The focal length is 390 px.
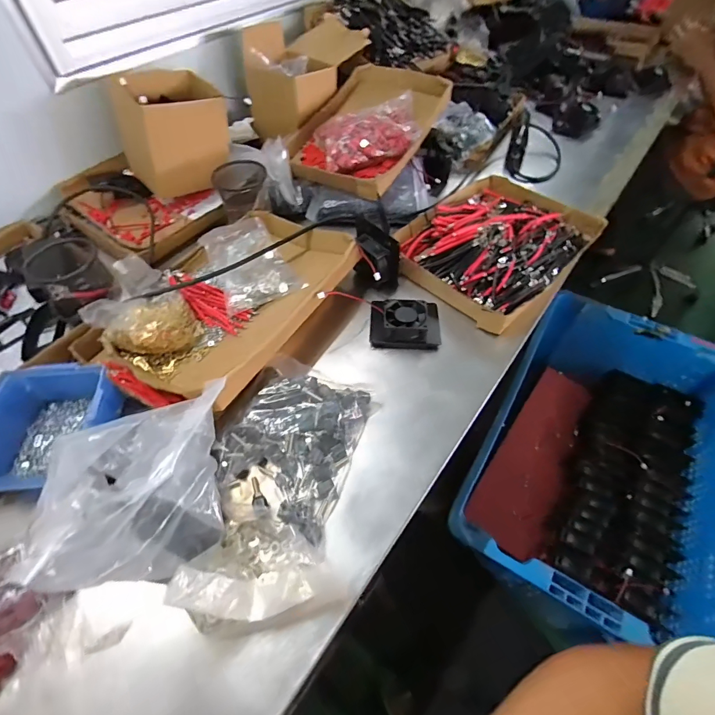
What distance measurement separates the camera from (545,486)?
2.518 ft

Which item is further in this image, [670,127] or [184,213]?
[670,127]

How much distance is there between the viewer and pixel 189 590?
1.052 ft

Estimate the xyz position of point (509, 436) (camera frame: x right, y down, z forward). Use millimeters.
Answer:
(337, 175, 862)

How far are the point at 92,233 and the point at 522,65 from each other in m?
1.186

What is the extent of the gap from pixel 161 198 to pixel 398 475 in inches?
24.82

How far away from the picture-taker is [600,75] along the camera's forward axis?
3.797ft

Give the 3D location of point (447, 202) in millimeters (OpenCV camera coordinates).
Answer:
(169, -289, 726)

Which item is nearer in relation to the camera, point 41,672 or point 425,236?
point 41,672

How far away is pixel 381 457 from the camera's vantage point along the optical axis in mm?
471

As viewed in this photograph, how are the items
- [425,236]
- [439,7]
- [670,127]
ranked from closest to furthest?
[425,236]
[439,7]
[670,127]

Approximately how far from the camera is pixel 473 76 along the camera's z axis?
0.936 metres

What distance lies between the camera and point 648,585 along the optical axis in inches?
24.28

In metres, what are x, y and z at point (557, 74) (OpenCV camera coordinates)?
(0.574, -0.810, 1.114)

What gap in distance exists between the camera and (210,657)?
0.345 m

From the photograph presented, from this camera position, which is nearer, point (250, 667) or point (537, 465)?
point (250, 667)

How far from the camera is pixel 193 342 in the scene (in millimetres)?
529

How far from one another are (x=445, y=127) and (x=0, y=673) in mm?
1044

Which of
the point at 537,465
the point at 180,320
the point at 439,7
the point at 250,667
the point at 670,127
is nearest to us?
the point at 250,667

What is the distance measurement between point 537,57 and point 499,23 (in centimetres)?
29.2

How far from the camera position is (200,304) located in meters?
0.561

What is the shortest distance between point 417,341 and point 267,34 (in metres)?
0.722

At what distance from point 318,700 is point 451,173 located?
1.235m
